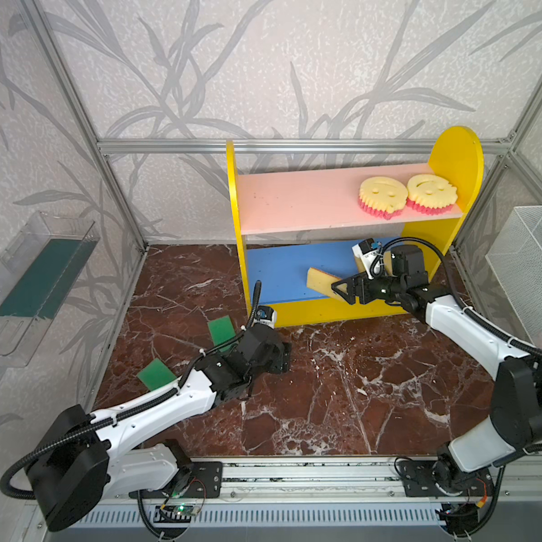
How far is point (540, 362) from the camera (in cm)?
49.0
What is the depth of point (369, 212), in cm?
72.2
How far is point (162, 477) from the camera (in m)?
0.612
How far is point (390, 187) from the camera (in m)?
0.734
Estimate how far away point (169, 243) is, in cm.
124.8
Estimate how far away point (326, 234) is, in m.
1.266
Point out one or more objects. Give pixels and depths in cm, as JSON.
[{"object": "aluminium base rail", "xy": [364, 487], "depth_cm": 74.5}]
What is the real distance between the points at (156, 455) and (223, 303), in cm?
52.0
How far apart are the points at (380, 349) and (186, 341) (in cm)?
57.3
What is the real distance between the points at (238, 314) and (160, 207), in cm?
47.4
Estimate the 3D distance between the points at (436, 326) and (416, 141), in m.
0.610
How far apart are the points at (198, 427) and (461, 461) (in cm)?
58.4
